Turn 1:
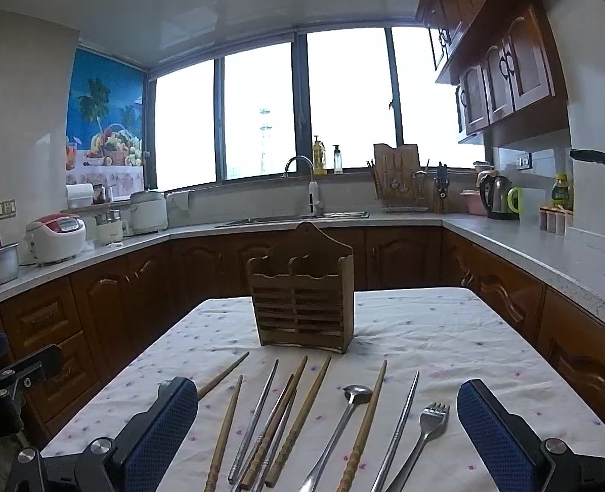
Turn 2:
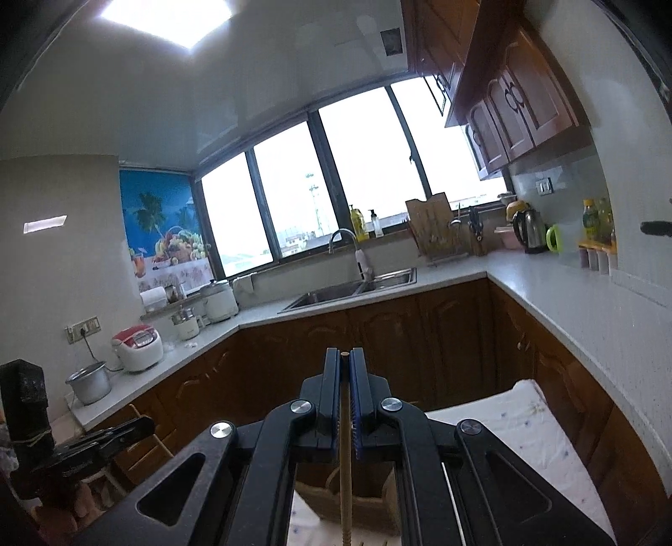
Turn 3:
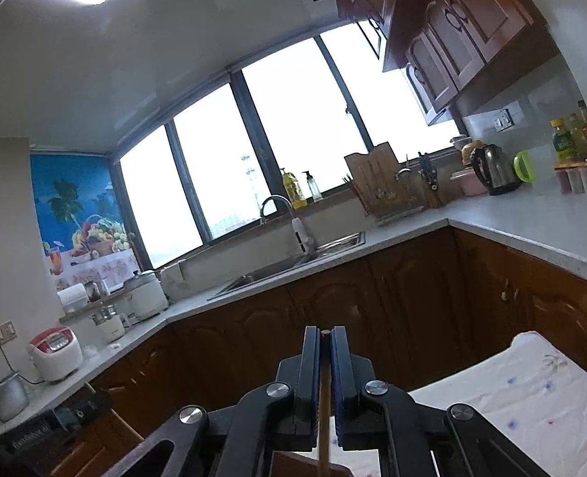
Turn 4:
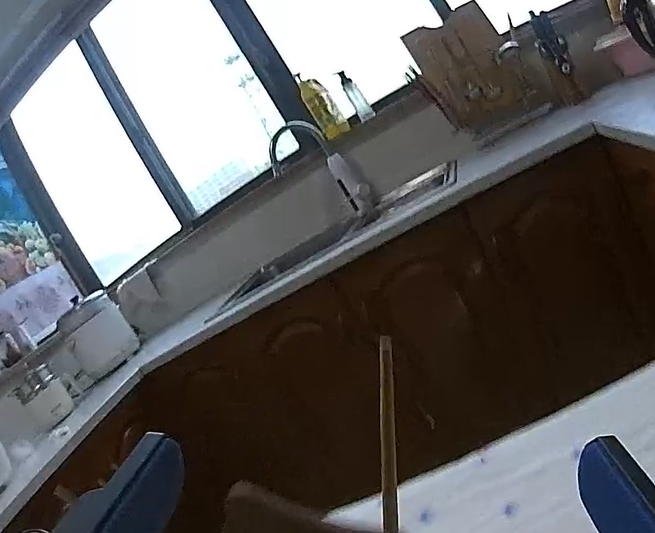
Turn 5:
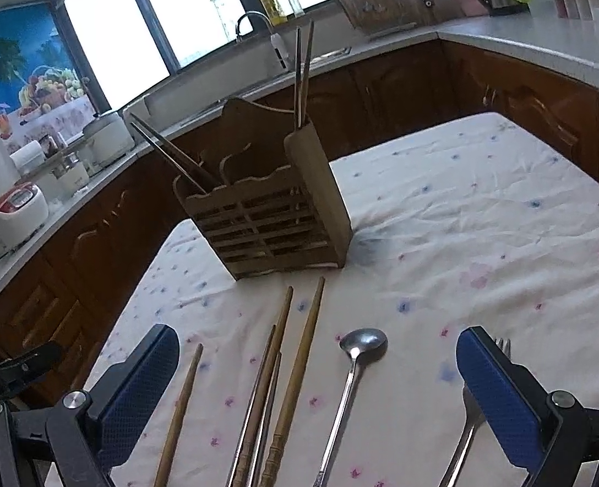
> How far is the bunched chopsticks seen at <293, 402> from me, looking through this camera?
approx. 0.23 metres
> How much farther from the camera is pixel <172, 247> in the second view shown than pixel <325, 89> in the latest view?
0.66 metres
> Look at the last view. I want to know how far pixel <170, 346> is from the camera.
approx. 0.10 metres
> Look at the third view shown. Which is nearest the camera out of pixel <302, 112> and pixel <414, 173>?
pixel <414, 173>
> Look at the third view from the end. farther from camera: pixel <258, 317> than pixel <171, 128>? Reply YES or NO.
NO
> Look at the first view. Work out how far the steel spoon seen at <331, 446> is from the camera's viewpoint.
approx. 0.25 metres
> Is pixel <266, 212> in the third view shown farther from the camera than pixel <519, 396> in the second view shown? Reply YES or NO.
YES
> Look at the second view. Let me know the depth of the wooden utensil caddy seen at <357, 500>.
approx. 0.23 metres
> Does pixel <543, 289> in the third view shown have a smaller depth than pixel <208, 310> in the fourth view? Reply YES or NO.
YES
